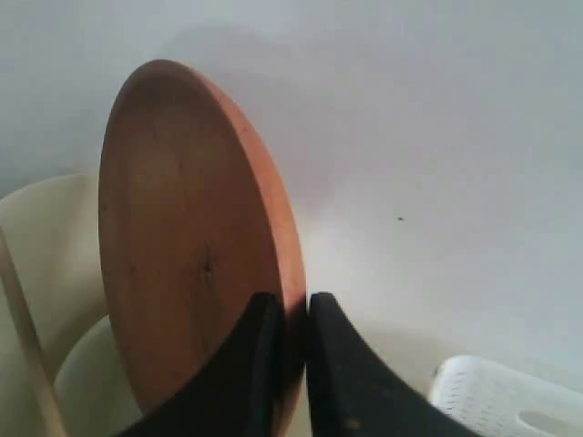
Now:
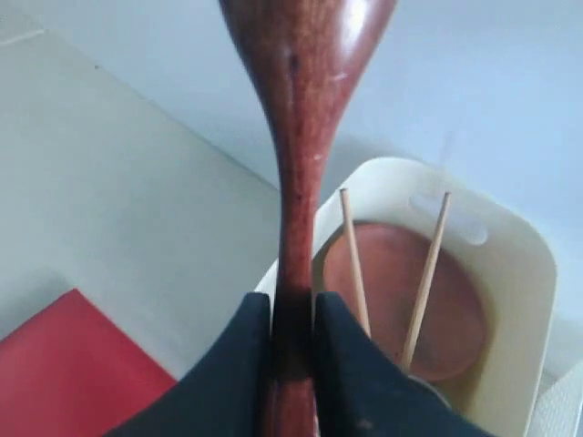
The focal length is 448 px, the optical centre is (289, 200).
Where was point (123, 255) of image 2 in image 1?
out of view
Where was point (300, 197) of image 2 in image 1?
moved
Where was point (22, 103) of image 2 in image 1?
out of view
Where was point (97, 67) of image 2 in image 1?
out of view
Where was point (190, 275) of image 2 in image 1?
out of view
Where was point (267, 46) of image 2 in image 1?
moved
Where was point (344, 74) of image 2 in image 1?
moved
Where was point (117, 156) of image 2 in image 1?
out of view
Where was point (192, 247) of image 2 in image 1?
out of view
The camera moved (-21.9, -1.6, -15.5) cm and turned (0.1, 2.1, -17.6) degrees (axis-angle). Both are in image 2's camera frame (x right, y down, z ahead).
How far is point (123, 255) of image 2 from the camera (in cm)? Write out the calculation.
Match in image 1: out of view, so can't triangulate
Depth ≈ 45.7 cm
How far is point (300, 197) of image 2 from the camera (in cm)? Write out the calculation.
Match in image 1: it moved, so can't triangulate
Depth ≈ 9.9 cm
